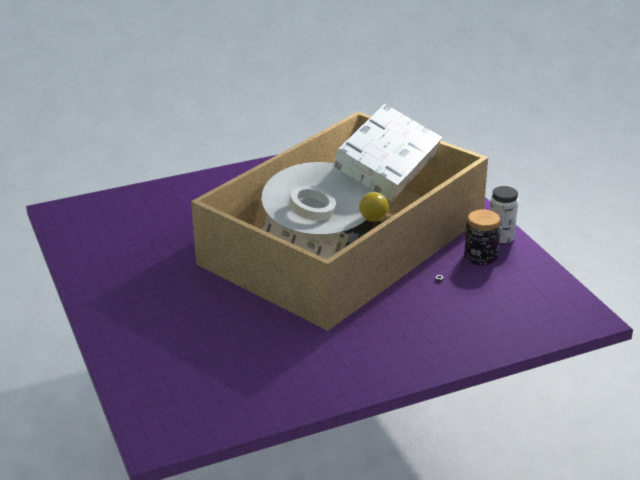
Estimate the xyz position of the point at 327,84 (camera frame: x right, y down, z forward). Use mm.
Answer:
(35, -727, 5077)

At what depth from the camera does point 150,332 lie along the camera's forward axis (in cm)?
231.1

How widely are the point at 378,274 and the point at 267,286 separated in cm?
24.6

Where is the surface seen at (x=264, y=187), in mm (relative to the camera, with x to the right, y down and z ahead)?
(-130, -123, 2551)

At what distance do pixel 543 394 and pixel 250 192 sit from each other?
1178 mm

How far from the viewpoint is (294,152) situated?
8.706 feet

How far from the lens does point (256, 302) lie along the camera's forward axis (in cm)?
240.0

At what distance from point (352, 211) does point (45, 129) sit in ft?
8.426

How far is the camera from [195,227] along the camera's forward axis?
2.471 metres

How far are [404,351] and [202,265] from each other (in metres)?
0.549

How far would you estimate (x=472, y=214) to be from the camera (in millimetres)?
2496

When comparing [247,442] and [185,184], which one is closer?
[247,442]

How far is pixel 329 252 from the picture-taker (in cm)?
245.5

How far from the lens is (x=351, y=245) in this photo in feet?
7.475

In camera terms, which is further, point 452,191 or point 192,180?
point 192,180

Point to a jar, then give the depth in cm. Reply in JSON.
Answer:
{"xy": [505, 211], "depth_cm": 253.9}

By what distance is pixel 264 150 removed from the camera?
452.1 cm

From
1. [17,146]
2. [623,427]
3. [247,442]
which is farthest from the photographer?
[17,146]
